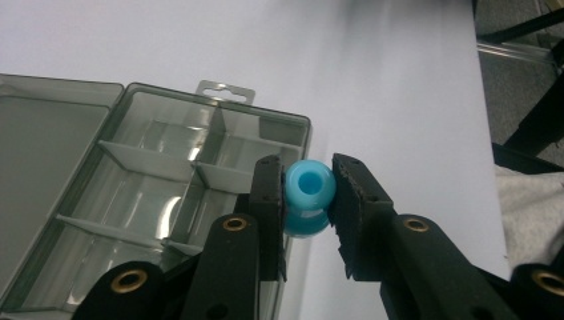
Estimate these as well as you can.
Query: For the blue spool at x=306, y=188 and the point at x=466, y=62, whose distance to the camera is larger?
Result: The point at x=466, y=62 is the more distant one.
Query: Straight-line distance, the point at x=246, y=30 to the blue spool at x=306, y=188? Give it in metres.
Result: Looks like 0.251 m.
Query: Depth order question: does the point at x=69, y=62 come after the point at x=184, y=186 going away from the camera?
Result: Yep
